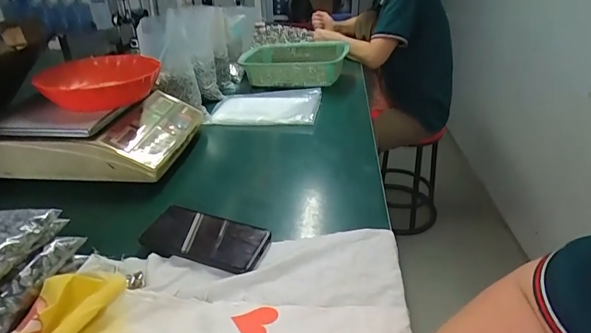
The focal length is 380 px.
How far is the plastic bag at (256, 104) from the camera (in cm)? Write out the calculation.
Edges: (213, 109), (319, 106)
True size across the line of sight ≈ 25.7 cm
Size in pixels = √((319 − 213)² + (109 − 106)²) = 106 px
Depth = focal length × true size ÷ size in pixels = 380 × 25.7 ÷ 106 = 92.1 cm
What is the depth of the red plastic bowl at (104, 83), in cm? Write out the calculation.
Edges: (31, 82), (161, 66)
True size across the line of sight ≈ 24.0 cm
Size in pixels = √((161 − 31)² + (82 − 66)²) = 131 px
Depth = focal length × true size ÷ size in pixels = 380 × 24.0 ÷ 131 = 69.6 cm
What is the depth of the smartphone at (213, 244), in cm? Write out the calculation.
Edges: (149, 226), (261, 256)
True size across the line of sight ≈ 15.4 cm
Size in pixels = √((261 − 149)² + (256 − 226)²) = 116 px
Depth = focal length × true size ÷ size in pixels = 380 × 15.4 ÷ 116 = 50.4 cm
